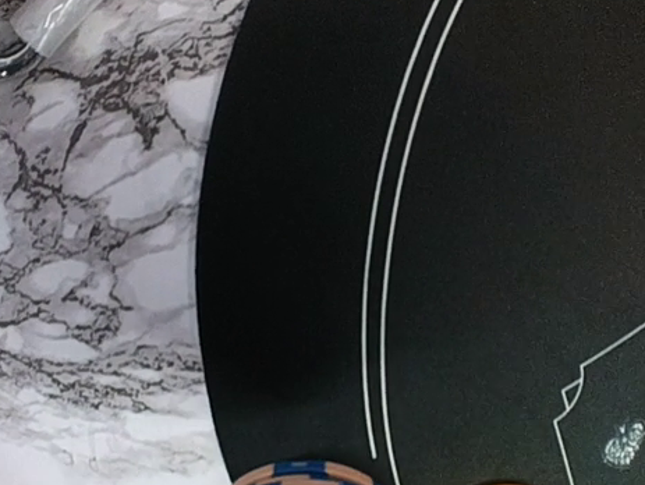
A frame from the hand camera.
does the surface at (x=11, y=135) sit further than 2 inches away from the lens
Yes.
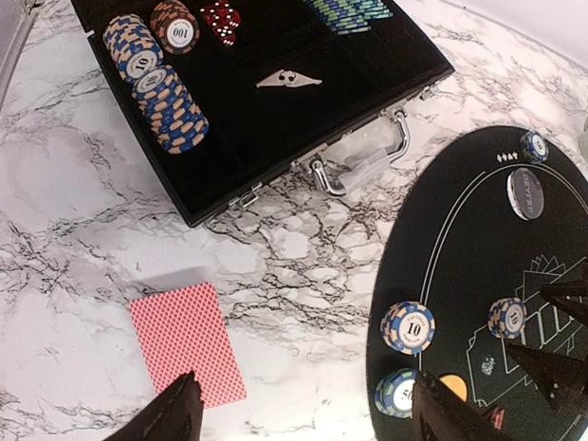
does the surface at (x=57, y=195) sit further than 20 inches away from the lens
No.
